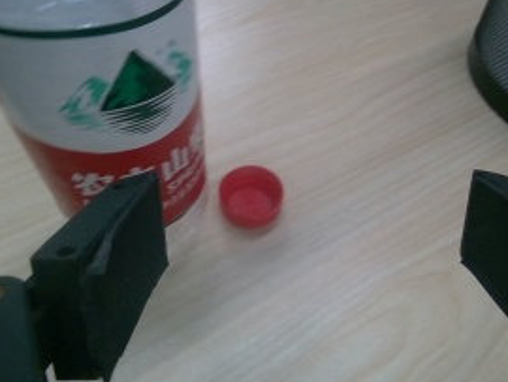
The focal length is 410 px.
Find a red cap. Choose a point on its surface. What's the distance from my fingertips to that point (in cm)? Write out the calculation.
Where the fingertips would meet: pixel (312, 192), depth: about 11.2 cm
Red cap: pixel (251, 187), depth: about 21.6 cm
Ahead = object depth - fingertip depth = 21.6 - 11.2 = 10.4 cm
Right of the fingertips: about -2.2 cm
Down from the fingertips: about 0.3 cm
Distance = sqrt(ahead^2 + right^2 + down^2) = sqrt(10.4^2 + (-2.2)^2 + 0.3^2) = 10.6 cm
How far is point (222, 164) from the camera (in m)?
0.23
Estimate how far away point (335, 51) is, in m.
0.31
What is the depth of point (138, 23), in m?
0.10
